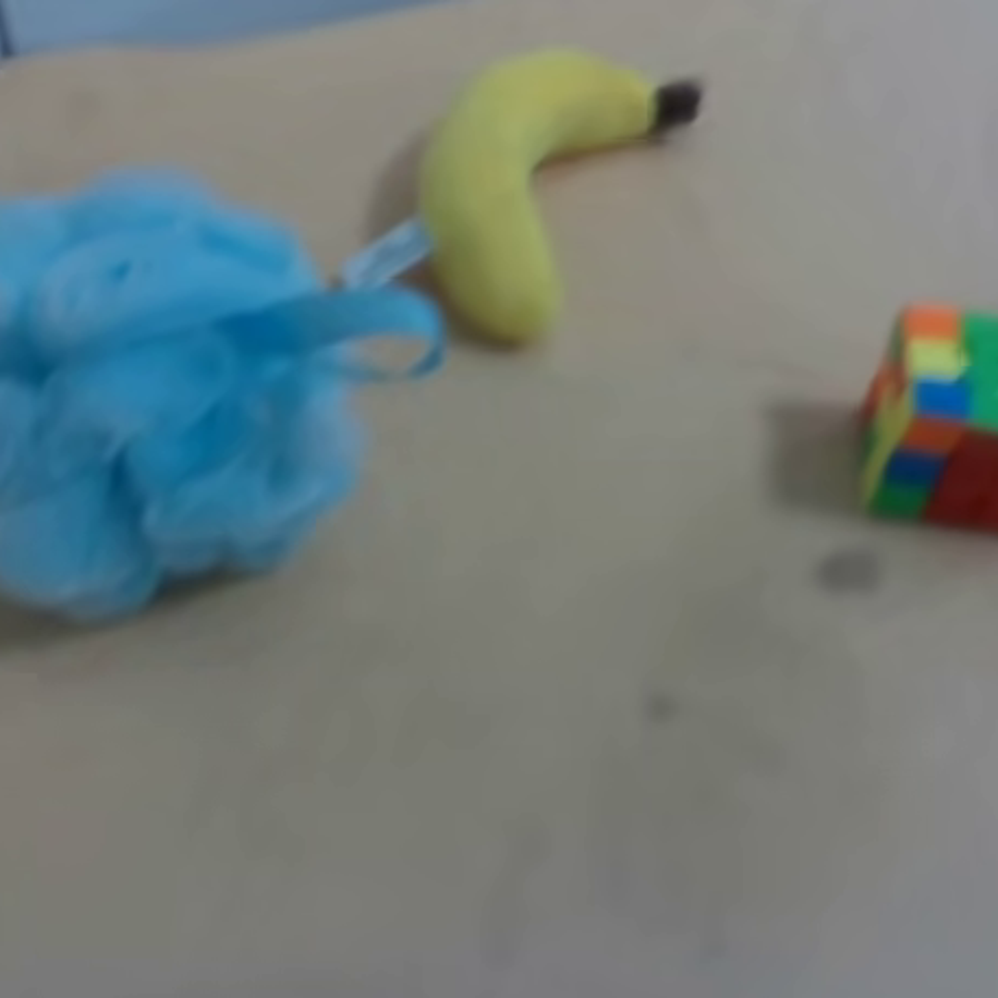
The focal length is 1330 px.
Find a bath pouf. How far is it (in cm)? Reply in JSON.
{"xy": [136, 360], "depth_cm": 38.3}
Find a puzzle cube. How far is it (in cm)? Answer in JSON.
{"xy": [972, 415], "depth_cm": 43.8}
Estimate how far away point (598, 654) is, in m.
0.439
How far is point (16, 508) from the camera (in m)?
0.396
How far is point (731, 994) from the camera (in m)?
0.373
